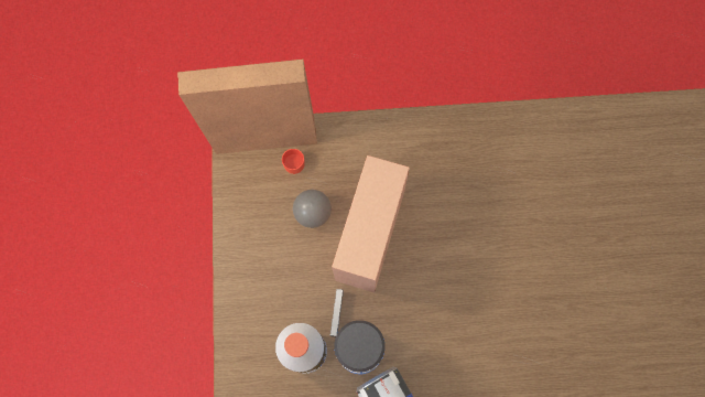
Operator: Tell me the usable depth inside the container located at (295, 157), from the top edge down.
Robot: 21mm.
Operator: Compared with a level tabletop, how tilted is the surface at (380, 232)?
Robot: 0 degrees.
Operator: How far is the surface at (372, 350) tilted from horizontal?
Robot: 0 degrees.
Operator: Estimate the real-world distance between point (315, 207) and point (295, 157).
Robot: 115mm.
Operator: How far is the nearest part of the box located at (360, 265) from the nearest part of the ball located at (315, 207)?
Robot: 35mm.
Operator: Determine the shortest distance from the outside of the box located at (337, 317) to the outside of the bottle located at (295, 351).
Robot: 10mm.
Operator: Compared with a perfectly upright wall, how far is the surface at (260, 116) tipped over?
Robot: 0 degrees.
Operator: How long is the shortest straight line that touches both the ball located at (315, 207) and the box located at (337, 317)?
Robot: 95mm.
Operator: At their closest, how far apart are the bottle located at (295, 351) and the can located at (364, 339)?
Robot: 15mm.
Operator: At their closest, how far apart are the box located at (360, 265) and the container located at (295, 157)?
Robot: 100mm.
